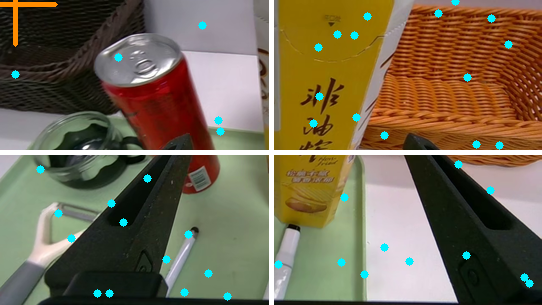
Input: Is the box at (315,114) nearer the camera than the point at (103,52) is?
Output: yep
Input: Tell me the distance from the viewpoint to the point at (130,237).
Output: approx. 7.4 cm
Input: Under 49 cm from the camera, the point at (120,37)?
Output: yep
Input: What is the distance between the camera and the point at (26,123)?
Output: approx. 36.3 cm
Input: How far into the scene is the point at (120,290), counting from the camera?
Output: approx. 5.9 cm
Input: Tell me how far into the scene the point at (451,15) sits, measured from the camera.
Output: approx. 32.2 cm
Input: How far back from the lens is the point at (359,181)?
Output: approx. 29.6 cm
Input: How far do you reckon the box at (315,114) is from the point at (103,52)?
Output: approx. 15.0 cm
